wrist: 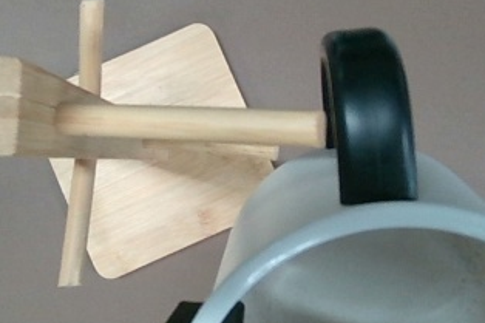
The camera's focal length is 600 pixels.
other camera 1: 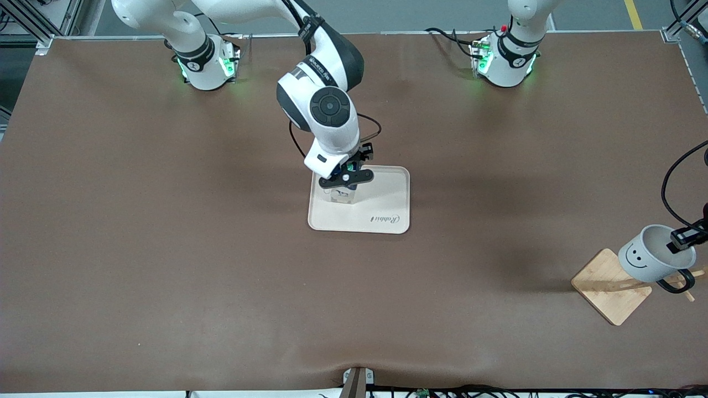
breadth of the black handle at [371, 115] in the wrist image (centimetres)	1.8
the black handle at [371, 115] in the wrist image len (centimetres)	4.0
